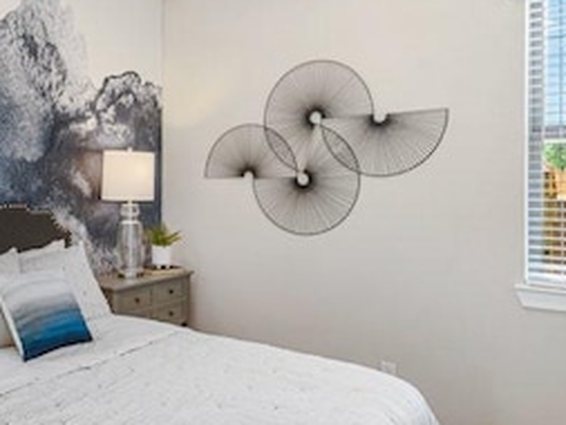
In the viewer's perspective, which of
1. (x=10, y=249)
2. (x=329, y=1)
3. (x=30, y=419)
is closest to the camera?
(x=30, y=419)

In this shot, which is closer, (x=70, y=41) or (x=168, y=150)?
(x=70, y=41)

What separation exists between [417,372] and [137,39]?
2.58 metres

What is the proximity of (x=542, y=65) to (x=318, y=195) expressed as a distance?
1236mm

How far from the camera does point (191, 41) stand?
4.00 metres

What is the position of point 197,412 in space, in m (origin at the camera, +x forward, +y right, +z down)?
(1.88, -0.27, 0.61)

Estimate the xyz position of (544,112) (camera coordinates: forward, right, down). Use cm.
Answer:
(317, 115, -48)

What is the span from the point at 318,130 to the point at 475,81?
0.82m

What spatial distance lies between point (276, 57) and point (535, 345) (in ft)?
6.53

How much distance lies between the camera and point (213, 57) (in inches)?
154

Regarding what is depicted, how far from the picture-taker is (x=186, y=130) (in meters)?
4.04

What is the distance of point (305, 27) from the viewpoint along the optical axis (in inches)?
142

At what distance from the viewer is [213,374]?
2.22 m

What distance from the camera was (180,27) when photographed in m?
4.04

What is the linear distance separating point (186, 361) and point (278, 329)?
4.81 ft

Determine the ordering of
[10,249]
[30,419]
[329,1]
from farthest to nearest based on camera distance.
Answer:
[329,1], [10,249], [30,419]

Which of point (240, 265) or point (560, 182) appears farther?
point (240, 265)

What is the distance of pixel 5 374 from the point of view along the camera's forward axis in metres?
2.00

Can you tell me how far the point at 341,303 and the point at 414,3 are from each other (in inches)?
64.8

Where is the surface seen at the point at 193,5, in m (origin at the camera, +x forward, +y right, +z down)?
(3.97, -0.62, -1.40)

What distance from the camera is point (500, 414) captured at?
3.28 meters

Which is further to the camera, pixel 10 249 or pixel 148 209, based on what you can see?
pixel 148 209

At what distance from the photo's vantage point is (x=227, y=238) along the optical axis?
393cm
